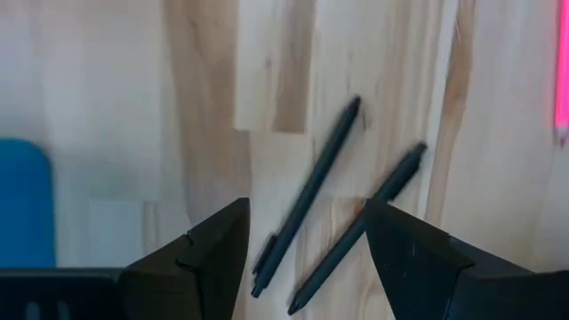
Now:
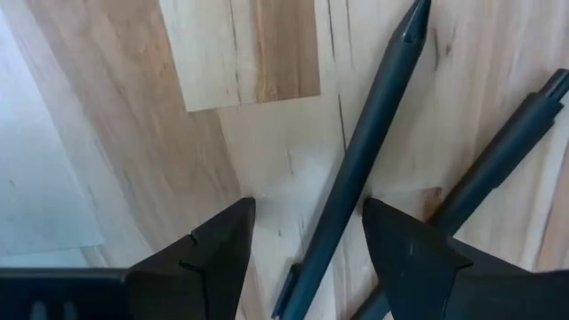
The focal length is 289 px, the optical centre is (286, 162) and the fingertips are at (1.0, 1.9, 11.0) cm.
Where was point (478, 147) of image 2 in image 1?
[384, 177]
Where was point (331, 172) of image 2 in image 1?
[304, 179]
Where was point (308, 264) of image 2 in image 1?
[281, 237]
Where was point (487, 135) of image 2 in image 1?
[389, 171]
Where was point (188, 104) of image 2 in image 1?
[235, 124]
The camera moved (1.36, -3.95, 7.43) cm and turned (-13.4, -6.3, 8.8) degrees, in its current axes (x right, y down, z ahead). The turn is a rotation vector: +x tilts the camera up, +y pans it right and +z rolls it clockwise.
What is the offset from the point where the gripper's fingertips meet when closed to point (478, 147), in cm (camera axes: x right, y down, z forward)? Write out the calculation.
Match in image 1: (384, 177)
Lens distortion: small
With the camera's turn undone = (384, 177) rotated by (13.4, 6.3, -8.8) degrees = (419, 89)
Disparity in x = 419 - 478 = -59 px
Pixels from centre = 419 - 286 = 133 px
Depth = (focal length * move right - pixels from centre * move ahead) / disparity = (289 * 1.36 - 133 * 7.43) / (-59) = (393.04 - 988.19) / (-59) = -595.15 / (-59) = 10.1 cm
Right of the camera = (x - centre x) * depth / focal length = (478 - 286) * 10.1 / 289 = 6.7 cm
Down from the camera = (y - centre y) * depth / focal length = (147 - 162) * 10.1 / 289 = -0.5 cm
Offset = (right, down, depth) - fingertips = (6.7, -0.5, 10.1) - (1.0, 1.9, 11.0) = (5.7, -2.4, -0.9) cm
Would closing now pinch that exact spot? no
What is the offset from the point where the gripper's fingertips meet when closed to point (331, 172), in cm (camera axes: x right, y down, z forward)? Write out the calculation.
Match in image 1: (304, 179)
Lens distortion: small
With the camera's turn undone = (304, 179) rotated by (13.4, 6.3, -8.8) degrees = (334, 105)
Disparity in y = 105 - 172 = -67 px
Pixels from centre = 105 - 162 = -57 px
Depth = (focal length * move down - pixels from centre * move ahead) / disparity = (289 * (-3.95) - (-57) * 7.43) / (-67) = (-1141.55 - (-423.51)) / (-67) = -718.04 / (-67) = 10.7 cm
Right of the camera = (x - centre x) * depth / focal length = (331 - 286) * 10.7 / 289 = 1.7 cm
Down from the camera = (y - centre y) * depth / focal length = (172 - 162) * 10.7 / 289 = 0.4 cm
Offset = (right, down, depth) - fingertips = (1.7, 0.4, 10.7) - (1.0, 1.9, 11.0) = (0.7, -1.5, -0.3) cm
Would closing now pinch that exact spot? maybe
